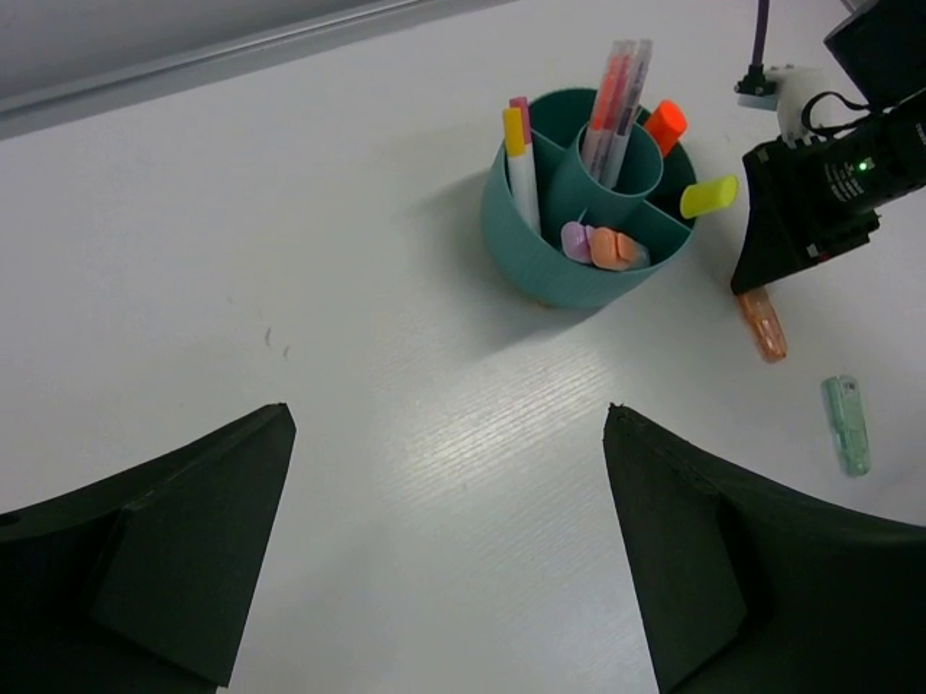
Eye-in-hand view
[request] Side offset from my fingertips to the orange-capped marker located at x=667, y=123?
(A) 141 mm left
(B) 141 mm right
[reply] (B) 141 mm right
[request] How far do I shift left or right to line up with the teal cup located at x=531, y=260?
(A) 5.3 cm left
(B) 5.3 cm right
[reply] (B) 5.3 cm right
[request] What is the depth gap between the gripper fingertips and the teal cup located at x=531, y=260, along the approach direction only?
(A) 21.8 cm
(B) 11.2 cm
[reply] (A) 21.8 cm
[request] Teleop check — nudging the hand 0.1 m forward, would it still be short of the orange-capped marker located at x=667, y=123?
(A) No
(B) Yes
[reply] (B) Yes
